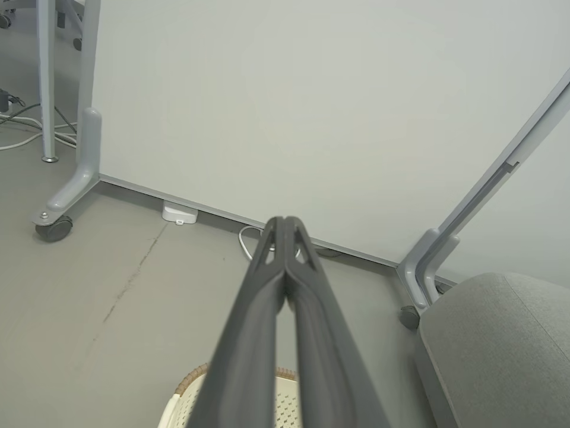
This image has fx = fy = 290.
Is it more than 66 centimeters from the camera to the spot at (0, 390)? no
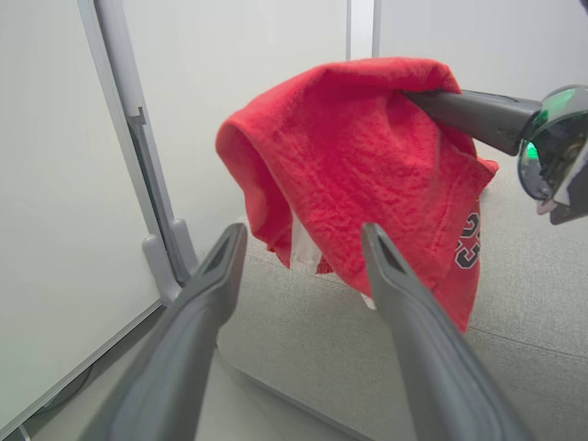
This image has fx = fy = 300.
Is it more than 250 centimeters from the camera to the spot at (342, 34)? no
